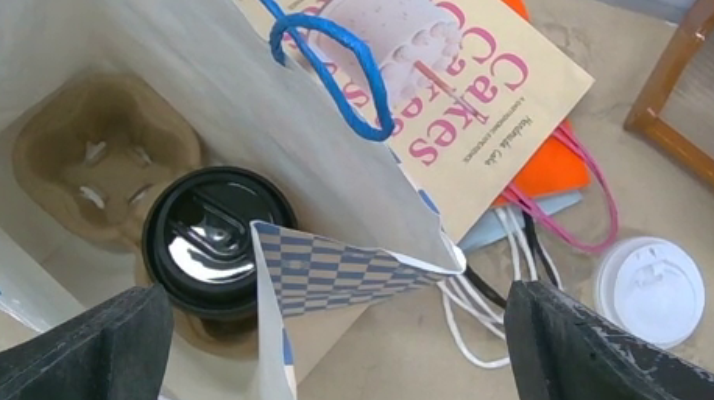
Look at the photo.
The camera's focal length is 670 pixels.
**Question:** Suppose the picture is shown in a mirror. Does the black lid seen at 198,254 then appear on the left?
**Answer:** no

**Question:** Which way does the white lid seen at 649,282 slide in the picture if it's pulled away from the black lid seen at 198,254, right or left?
**Answer:** right

**Question:** A hand reaching in from which edge of the photo is more likely to knock the white lid seen at 649,282, left or right?
**Answer:** right

